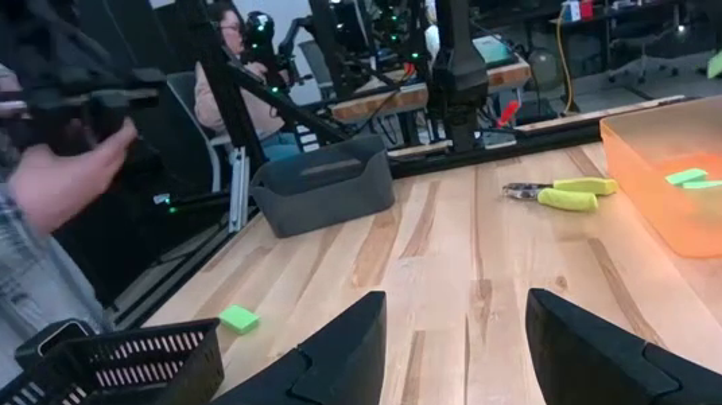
Input: Sideways adjustment for the dark basket seen at <151, 367> (mm)?
Output: 242 millimetres to the left
Input: I need the distance from the fingertips to the green block seen at <239, 318>. Use mm.
Output: About 381 millimetres
Input: how far is the dark basket seen at <151, 367> off the gripper line vertically in the hand cam
Use mm.
Output: 172 millimetres down
